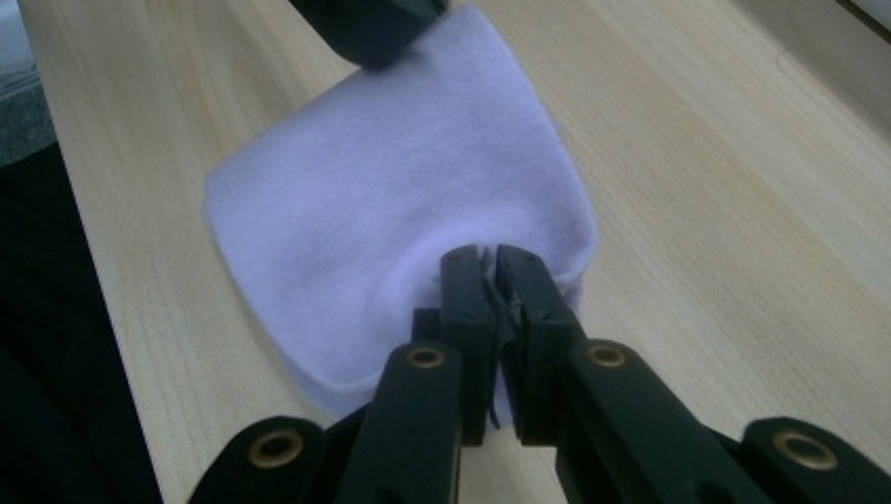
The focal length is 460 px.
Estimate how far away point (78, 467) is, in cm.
19.7
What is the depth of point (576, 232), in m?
0.098
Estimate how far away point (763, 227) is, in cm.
13.5
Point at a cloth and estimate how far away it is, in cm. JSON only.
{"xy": [417, 166], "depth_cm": 11.1}
